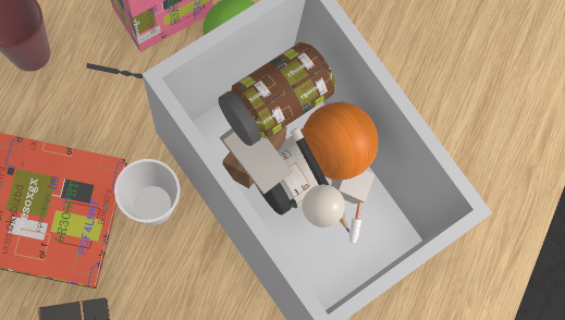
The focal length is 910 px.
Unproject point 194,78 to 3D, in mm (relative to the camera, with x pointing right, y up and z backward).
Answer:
(-90, 83, -940)

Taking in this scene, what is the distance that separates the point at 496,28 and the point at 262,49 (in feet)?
1.083

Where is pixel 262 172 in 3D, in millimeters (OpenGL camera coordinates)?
(-21, -13, -966)

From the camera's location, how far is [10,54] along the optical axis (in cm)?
101.3

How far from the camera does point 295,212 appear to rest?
1072mm

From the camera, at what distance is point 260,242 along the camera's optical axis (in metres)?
0.843

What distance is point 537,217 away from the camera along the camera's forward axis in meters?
1.096

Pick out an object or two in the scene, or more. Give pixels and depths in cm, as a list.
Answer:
- cup (147,191): 106.3 cm
- ball (323,206): 88.5 cm
- book (12,204): 103.2 cm
- block (258,160): 96.4 cm

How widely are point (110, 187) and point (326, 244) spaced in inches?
10.14

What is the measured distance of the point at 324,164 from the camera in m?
0.936

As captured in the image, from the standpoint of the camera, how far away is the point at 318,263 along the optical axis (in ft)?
3.479

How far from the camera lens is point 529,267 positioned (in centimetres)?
108.1

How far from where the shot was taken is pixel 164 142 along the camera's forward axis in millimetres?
1061
